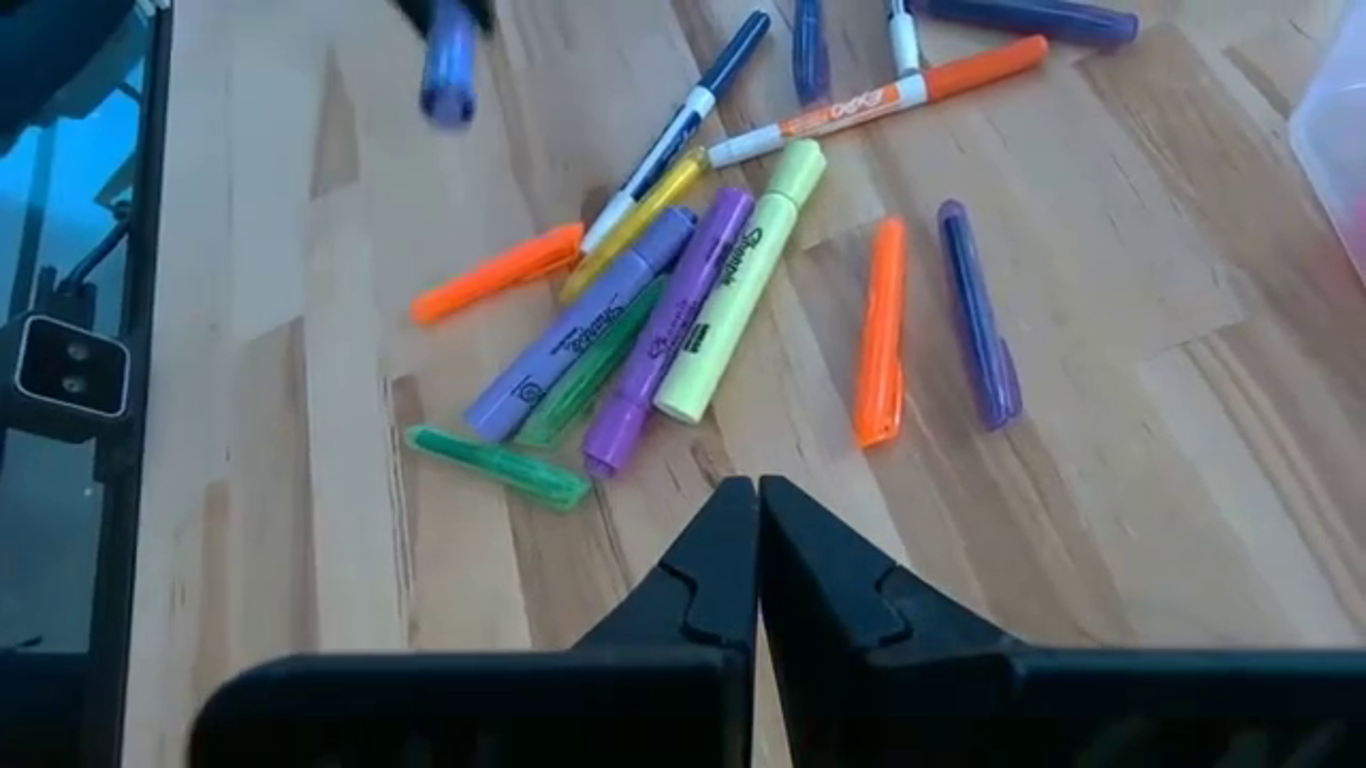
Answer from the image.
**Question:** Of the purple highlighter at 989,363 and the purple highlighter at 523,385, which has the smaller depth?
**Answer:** The purple highlighter at 989,363

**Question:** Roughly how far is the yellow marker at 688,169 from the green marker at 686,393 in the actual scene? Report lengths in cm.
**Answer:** 10.5 cm

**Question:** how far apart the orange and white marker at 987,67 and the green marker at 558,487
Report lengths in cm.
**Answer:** 23.0 cm

